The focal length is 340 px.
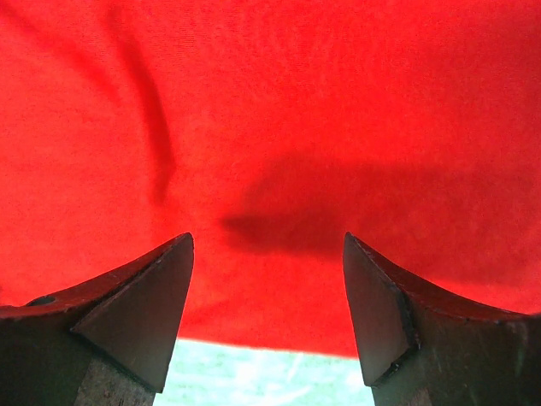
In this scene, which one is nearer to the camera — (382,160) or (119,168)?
(382,160)

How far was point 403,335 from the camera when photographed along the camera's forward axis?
7.5cm

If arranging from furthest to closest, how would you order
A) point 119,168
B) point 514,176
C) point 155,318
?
point 119,168 > point 514,176 > point 155,318

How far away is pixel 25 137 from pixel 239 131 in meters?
0.110

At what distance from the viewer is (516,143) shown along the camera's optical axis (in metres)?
0.126

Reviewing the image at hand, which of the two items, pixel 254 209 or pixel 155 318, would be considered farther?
pixel 254 209

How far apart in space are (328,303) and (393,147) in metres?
0.088

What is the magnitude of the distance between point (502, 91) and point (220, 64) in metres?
0.108

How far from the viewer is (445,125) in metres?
0.129

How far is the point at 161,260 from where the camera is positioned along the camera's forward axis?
11.2 centimetres

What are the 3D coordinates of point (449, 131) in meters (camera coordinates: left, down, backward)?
(-0.070, -0.028, -0.129)

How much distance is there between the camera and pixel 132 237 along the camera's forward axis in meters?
0.181

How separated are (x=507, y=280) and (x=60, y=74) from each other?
0.223m

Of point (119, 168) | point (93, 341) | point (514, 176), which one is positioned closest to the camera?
point (93, 341)

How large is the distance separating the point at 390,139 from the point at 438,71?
0.098 feet

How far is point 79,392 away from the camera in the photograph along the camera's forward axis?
0.071m

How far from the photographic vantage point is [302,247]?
165 mm

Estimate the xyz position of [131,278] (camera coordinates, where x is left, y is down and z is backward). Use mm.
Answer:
(39, 21, -94)

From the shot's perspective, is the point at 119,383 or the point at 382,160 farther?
the point at 382,160

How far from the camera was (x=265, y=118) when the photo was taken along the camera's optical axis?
0.462 ft

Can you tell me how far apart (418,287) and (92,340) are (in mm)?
78

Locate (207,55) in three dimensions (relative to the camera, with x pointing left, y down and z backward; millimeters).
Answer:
(25, -59, -135)

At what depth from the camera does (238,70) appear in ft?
0.443
